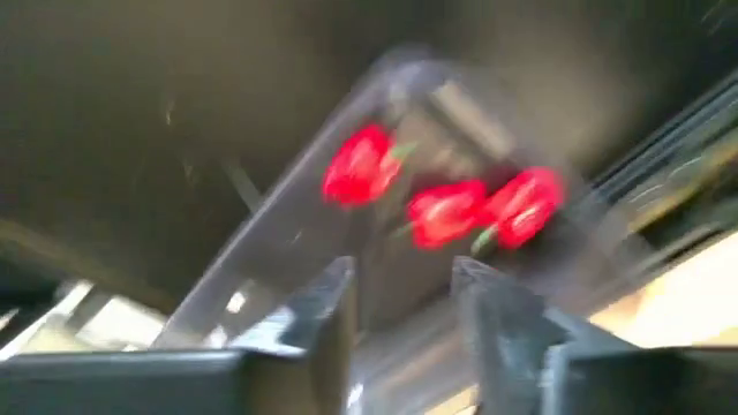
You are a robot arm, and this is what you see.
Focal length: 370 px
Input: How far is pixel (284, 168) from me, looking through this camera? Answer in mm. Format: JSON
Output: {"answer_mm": 203}
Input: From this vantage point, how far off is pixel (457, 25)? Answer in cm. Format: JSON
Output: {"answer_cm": 15.9}
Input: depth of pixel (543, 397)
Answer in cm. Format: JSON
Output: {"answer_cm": 6.1}
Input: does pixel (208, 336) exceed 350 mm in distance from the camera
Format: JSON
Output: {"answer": false}
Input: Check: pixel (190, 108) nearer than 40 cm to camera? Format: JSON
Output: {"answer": true}
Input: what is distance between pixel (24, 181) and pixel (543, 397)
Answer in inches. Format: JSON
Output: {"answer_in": 11.3}
